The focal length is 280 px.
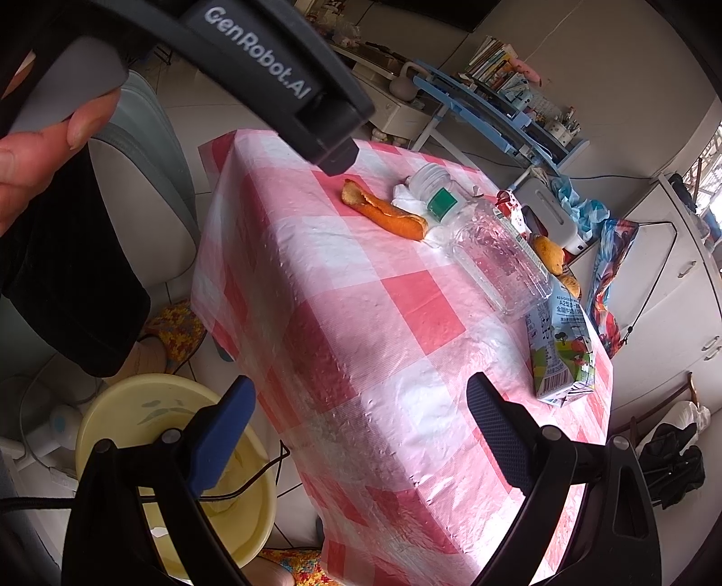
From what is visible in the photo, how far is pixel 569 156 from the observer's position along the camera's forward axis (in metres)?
0.883

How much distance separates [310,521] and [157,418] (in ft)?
1.076

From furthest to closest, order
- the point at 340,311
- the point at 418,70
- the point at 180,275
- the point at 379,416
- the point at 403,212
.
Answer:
the point at 418,70 → the point at 180,275 → the point at 403,212 → the point at 340,311 → the point at 379,416

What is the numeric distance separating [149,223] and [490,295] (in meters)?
0.466

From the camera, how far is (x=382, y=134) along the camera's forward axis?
1372mm

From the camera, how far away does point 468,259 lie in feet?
0.737

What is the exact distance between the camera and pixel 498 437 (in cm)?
7.6

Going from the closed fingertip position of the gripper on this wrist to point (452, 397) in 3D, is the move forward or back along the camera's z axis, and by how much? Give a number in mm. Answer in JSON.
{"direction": "forward", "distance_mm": 24}

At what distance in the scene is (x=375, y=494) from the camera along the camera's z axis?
0.138 meters

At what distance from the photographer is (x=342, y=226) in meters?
0.186

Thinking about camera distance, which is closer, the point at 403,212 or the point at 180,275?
the point at 403,212

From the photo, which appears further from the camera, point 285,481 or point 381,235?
point 285,481

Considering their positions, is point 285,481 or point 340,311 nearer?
point 340,311

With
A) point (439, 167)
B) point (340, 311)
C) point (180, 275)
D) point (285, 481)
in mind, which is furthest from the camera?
point (180, 275)

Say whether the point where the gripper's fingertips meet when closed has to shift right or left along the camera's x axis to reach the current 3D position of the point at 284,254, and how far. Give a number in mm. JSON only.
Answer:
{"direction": "left", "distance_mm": 45}

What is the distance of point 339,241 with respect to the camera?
0.176m

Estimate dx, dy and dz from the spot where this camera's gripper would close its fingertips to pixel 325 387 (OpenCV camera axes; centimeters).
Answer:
(-2.0, 0.9, 1.4)

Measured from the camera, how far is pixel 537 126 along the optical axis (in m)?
0.945

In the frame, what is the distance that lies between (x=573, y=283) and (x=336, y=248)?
0.389 metres

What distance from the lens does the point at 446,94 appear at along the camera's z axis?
875 mm

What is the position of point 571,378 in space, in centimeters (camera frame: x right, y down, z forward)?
(16.4, 5.9, 16.5)

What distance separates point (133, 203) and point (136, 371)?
0.771 feet

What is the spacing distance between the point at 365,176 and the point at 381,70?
5.099 feet

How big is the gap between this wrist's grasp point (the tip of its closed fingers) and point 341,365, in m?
0.014

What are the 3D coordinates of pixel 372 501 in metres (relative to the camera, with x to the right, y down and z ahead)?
(0.007, 0.127, 0.145)

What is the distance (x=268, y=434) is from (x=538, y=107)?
1731 millimetres

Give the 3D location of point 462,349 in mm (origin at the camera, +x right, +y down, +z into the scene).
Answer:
(70, 32, 181)
